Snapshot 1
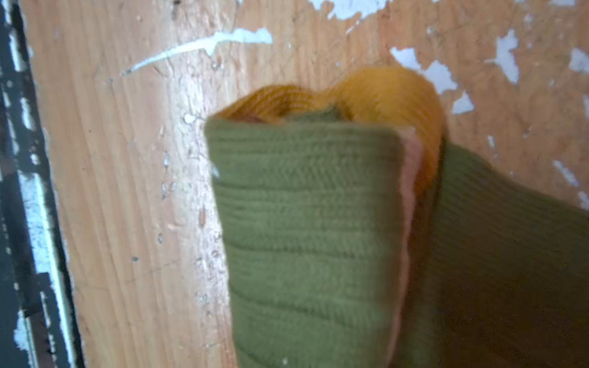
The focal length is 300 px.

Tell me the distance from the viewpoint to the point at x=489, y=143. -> 9.5 cm.
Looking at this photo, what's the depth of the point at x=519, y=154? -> 9.4 cm.
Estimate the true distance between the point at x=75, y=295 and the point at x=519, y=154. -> 16.5 cm.
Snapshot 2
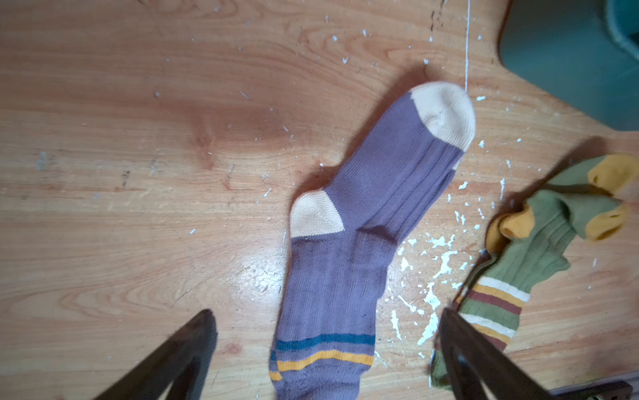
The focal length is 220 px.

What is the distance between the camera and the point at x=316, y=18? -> 18.2 cm.
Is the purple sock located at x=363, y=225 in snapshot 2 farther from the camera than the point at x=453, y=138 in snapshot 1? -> Yep.
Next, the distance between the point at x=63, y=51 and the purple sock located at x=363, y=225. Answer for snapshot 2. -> 24.8 cm.
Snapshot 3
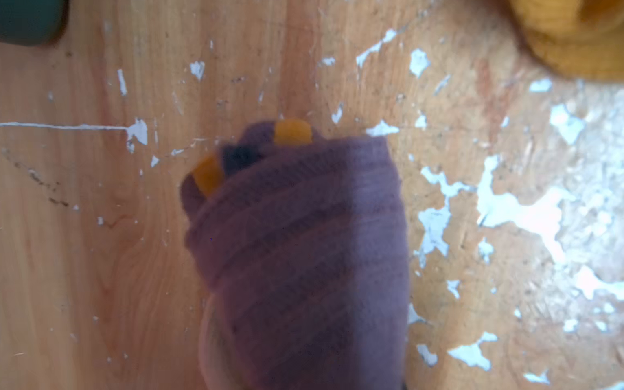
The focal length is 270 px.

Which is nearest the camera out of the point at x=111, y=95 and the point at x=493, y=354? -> The point at x=493, y=354.
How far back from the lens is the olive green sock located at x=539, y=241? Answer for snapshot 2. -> 25.8 cm.
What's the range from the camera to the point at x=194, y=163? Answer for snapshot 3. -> 12.6 cm.
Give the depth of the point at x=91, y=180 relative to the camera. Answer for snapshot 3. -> 15.8 cm.
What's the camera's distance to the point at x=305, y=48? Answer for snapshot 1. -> 9.9 cm.
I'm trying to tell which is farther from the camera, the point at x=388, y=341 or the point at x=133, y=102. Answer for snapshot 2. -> The point at x=388, y=341.
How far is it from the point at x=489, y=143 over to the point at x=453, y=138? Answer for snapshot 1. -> 1.1 cm.
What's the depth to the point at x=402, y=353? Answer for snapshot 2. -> 25.3 cm.
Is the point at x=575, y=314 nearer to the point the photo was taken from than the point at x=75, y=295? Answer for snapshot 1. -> Yep.
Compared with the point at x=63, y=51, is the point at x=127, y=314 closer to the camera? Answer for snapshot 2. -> Nope.
